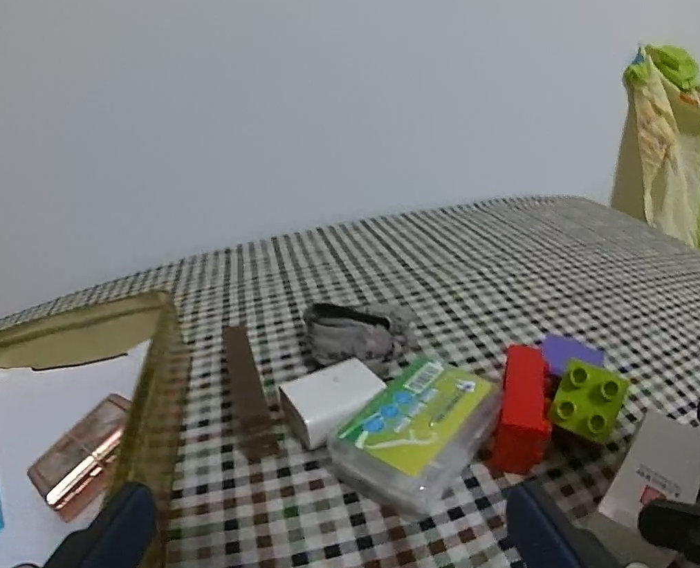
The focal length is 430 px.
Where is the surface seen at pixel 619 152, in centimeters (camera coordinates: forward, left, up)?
(58.6, -44.7, 24.2)

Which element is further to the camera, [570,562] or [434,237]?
[434,237]

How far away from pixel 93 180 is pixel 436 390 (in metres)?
0.402

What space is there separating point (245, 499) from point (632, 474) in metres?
0.160

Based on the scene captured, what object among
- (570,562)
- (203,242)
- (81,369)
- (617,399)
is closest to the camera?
(570,562)

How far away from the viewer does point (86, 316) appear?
244 mm

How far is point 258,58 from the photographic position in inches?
15.38

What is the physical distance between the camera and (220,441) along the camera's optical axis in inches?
7.58

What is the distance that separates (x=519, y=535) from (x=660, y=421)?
0.360 feet

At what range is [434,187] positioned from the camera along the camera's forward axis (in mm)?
521

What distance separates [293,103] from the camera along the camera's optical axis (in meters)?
0.425

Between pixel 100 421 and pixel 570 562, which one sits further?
pixel 100 421

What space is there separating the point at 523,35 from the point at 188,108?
424mm

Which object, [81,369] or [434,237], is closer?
[81,369]

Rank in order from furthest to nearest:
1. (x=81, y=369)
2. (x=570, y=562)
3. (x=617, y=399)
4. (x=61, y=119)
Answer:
(x=61, y=119), (x=81, y=369), (x=617, y=399), (x=570, y=562)

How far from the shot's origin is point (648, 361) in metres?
0.219

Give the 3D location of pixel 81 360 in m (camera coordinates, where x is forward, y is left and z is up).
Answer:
(0.249, 0.186, -0.046)

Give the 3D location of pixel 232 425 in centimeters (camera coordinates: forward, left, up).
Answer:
(20.3, 6.1, -7.1)

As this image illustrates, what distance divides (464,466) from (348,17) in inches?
17.37

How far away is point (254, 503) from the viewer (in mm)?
157

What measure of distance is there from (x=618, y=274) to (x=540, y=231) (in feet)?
0.379

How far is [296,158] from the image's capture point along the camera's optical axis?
0.452m

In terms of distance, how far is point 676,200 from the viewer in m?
0.537
